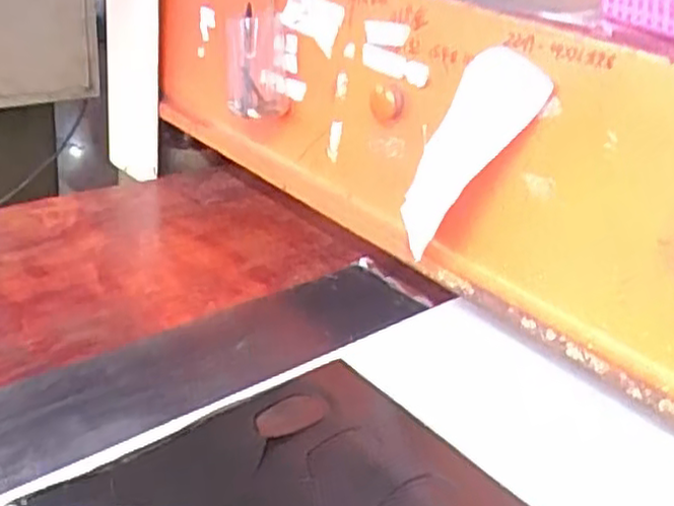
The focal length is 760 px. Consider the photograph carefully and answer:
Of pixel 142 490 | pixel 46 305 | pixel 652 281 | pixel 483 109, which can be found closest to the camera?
pixel 142 490

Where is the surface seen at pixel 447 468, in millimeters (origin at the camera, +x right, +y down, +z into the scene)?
(87, 172, 601)

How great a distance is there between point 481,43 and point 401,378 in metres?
0.357

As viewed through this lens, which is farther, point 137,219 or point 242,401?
point 137,219

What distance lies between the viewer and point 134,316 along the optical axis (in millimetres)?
859

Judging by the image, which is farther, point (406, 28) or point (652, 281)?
point (406, 28)

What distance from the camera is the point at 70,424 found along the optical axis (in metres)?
0.660

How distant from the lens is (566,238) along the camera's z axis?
2.237 ft

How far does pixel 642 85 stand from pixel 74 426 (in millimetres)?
551

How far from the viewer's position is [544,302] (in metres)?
0.697

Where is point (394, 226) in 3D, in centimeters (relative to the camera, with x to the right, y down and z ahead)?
(6.3, -2.9, 83.0)

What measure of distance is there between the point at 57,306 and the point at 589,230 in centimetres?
57.9

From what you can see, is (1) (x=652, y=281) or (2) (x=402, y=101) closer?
(1) (x=652, y=281)

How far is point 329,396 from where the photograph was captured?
2.161 feet

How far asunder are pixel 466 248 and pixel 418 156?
0.113 meters

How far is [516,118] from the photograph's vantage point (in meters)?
0.678

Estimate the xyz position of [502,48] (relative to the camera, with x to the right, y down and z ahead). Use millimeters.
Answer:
(145, -179, 662)

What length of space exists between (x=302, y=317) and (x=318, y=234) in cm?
20.6

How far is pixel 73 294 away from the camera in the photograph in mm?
889

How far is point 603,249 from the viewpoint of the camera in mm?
657

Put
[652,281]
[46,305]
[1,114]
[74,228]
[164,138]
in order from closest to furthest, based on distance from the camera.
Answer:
[652,281], [46,305], [74,228], [164,138], [1,114]

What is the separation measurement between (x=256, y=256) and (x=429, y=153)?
30.4cm

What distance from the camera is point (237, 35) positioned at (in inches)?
37.37
